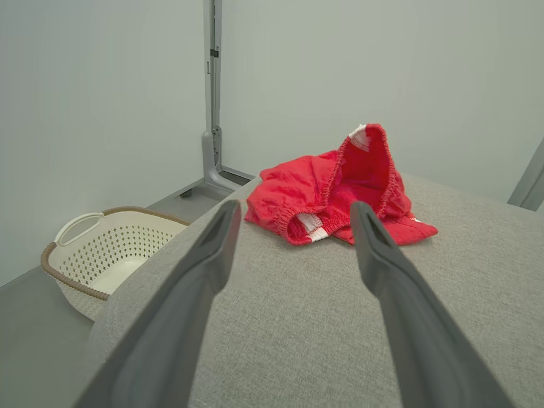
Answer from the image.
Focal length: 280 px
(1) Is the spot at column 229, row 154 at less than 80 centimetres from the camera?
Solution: No
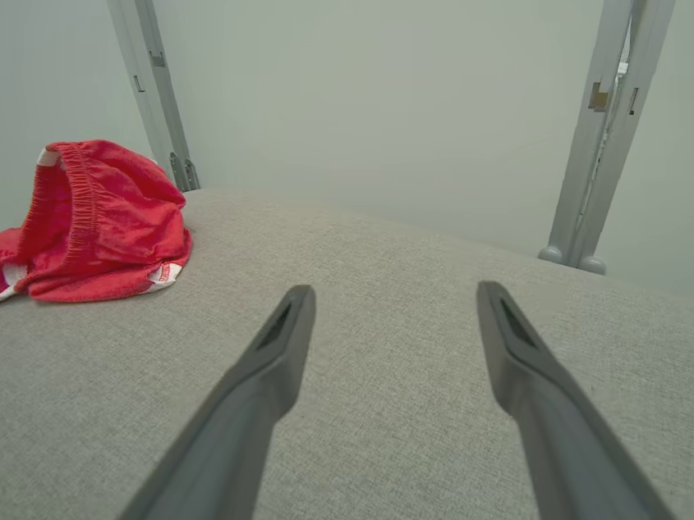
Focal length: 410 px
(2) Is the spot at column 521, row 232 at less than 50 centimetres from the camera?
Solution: No
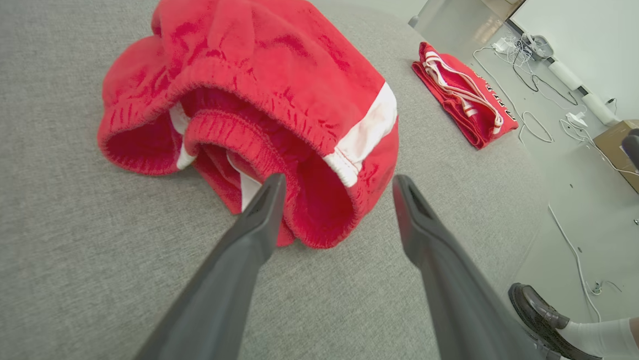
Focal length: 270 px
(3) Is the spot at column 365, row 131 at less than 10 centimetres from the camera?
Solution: No
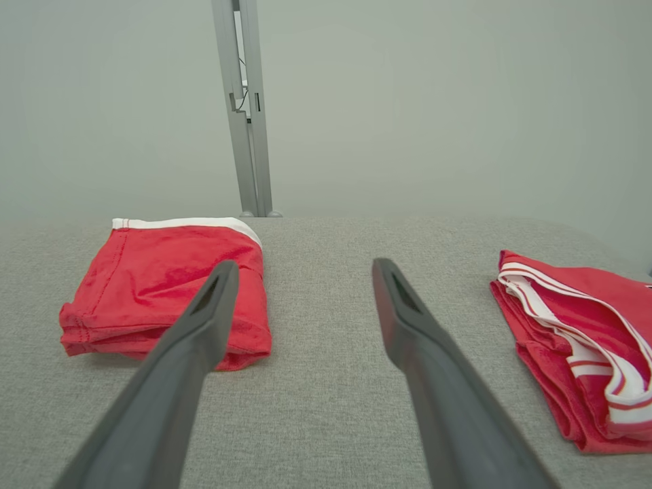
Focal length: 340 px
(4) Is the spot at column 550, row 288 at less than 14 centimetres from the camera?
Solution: No
